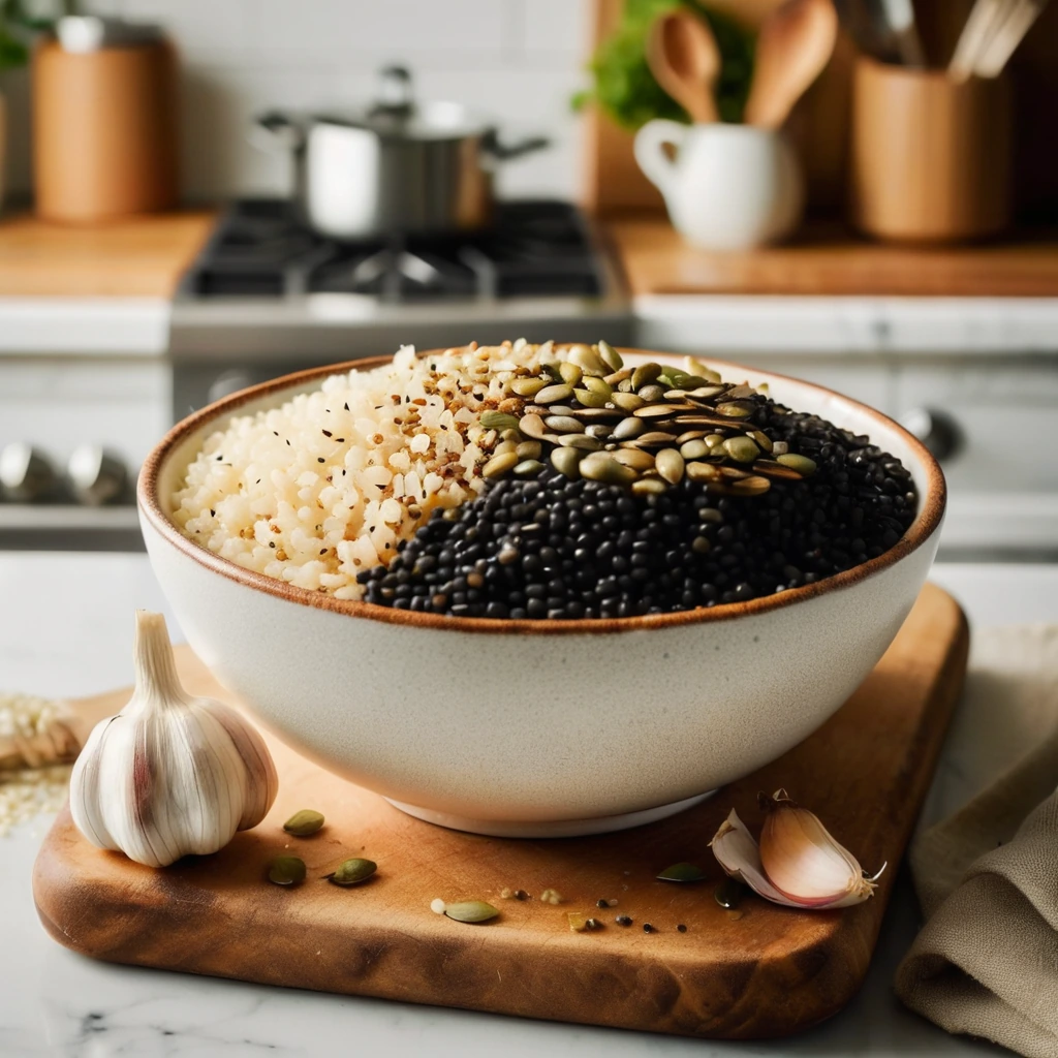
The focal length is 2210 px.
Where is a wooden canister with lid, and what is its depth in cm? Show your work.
Location: (104, 130)
Edges: (96, 219), (112, 48)
Span in the image = sqrt((112 - 96)^2 + (219 - 48)^2) = 172 px
True span ≈ 19.2 cm
Depth = focal length * true span / span in the image = 2210 * 19.2 / 172 = 246.7 cm
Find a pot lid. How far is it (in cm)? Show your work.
Location: (407, 115)
Edges: (316, 115), (490, 125)
Span in the image = sqrt((490 - 316)^2 + (125 - 115)^2) = 174 px
True span ≈ 18.6 cm
Depth = focal length * true span / span in the image = 2210 * 18.6 / 174 = 236.2 cm
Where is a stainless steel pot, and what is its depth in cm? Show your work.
Location: (393, 164)
Edges: (259, 136), (545, 145)
Span in the image = sqrt((545 - 259)^2 + (145 - 136)^2) = 286 px
True span ≈ 29.7 cm
Depth = focal length * true span / span in the image = 2210 * 29.7 / 286 = 229.5 cm
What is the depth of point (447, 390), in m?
1.42
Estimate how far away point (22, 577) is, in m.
1.64
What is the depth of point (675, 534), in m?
1.34
